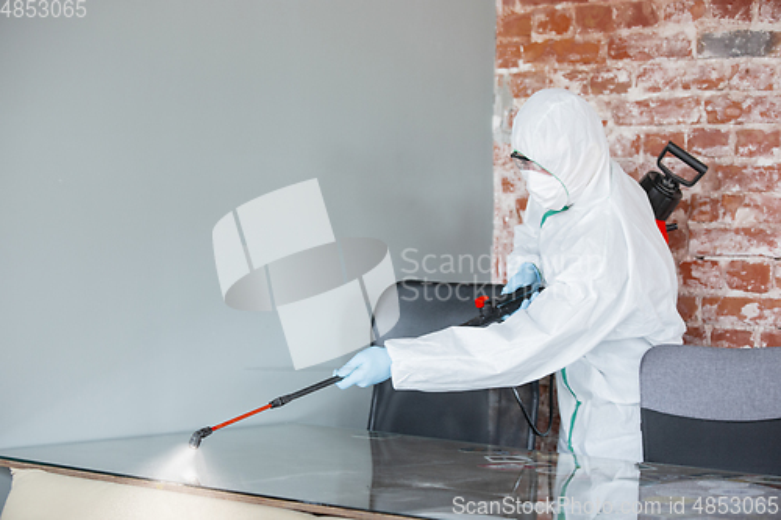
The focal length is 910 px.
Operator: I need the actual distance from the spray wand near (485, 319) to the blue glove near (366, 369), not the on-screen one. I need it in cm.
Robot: 30.7
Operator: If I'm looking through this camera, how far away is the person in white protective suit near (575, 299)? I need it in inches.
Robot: 78.1
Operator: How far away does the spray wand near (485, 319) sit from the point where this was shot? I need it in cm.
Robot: 209.2
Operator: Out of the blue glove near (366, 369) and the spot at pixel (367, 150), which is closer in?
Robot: blue glove near (366, 369)
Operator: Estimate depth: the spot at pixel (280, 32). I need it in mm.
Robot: 2216
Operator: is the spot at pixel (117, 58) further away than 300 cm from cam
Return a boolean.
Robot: False
